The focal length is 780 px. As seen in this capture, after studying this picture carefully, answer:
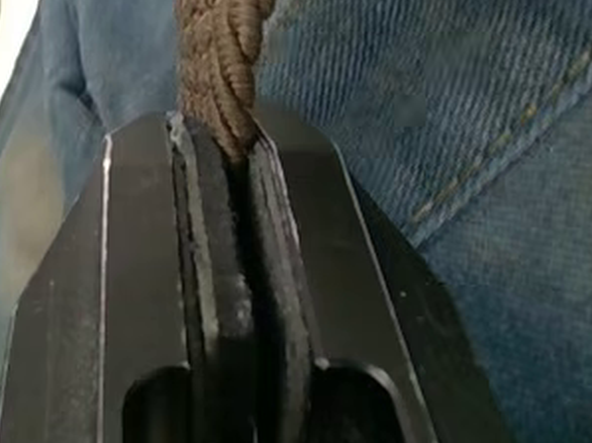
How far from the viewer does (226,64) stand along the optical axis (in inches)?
3.12

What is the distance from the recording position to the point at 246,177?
0.079 metres

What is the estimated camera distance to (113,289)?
0.204 feet

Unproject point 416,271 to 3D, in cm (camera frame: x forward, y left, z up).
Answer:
(7.0, -1.0, -0.4)

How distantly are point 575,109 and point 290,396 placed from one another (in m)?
0.057

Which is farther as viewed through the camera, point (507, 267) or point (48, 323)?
point (507, 267)

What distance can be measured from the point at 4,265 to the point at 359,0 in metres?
0.293

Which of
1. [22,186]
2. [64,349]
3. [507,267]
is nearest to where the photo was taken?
[64,349]

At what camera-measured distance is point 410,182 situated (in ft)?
0.382

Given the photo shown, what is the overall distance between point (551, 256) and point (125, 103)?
182 millimetres

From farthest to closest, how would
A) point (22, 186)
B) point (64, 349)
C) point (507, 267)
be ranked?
1. point (22, 186)
2. point (507, 267)
3. point (64, 349)

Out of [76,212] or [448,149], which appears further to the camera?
[448,149]

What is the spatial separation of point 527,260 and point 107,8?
0.226 m

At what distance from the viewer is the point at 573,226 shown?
0.322 feet

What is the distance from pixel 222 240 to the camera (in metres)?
0.068

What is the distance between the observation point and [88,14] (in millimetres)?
295

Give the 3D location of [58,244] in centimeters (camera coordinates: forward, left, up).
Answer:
(6.9, 2.1, -0.2)

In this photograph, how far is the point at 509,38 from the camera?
0.346 ft

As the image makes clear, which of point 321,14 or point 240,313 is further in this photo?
point 321,14

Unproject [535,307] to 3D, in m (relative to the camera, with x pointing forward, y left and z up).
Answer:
(0.100, -0.028, -0.010)

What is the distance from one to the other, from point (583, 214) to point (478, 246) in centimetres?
1.4

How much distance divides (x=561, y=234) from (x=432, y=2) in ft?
0.125

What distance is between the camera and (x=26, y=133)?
371 mm
